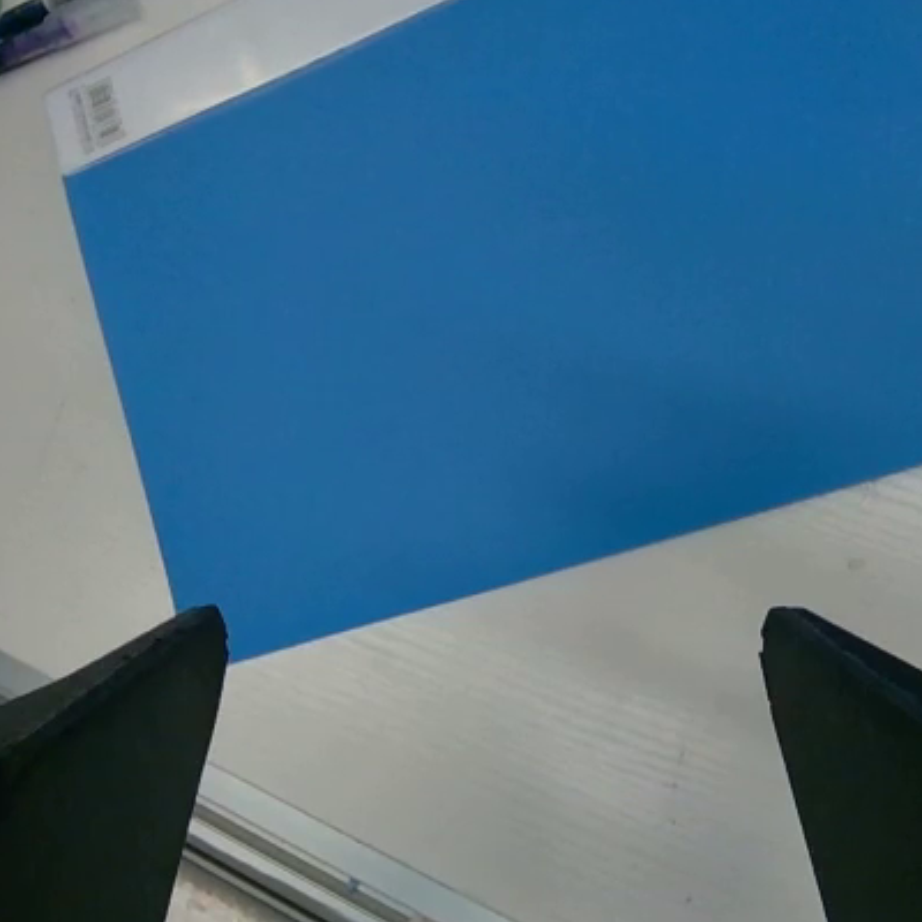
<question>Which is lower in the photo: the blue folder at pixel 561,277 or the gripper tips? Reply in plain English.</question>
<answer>In the photo, the gripper tips appear lower than the blue folder at pixel 561,277.</answer>
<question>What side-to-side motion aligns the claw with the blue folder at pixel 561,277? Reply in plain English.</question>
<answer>23 millimetres right, roughly.</answer>
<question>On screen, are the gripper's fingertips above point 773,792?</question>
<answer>Yes.</answer>
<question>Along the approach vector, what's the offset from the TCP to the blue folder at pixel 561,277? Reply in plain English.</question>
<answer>Looks like 170 millimetres.</answer>
